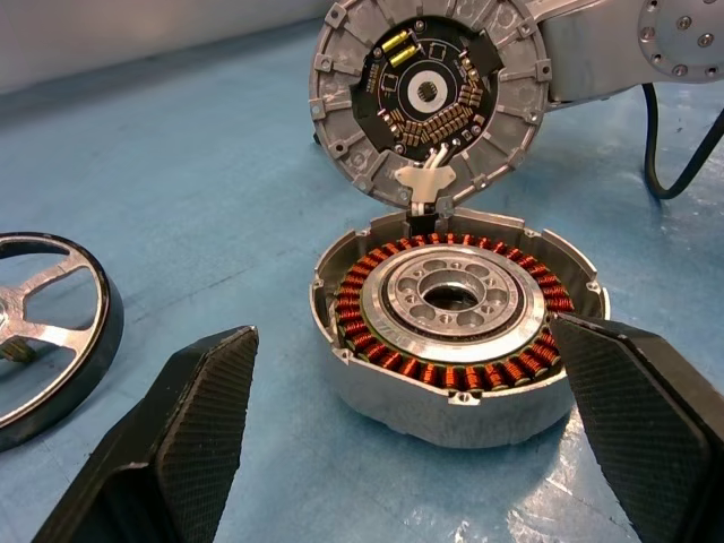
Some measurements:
Tell me how far into the scene the point at (223, 125) sits, measured from the camera. No need to be exact.
~369 mm
what depth is the point at (634, 355) at
No need to be exact.
~75 mm
Compute the depth of the point at (337, 201) in camera coordinates. No need to be exact.
~254 mm
Quick check: how far is the point at (286, 518) from the point at (634, 355)? No need to be exact.
~98 mm
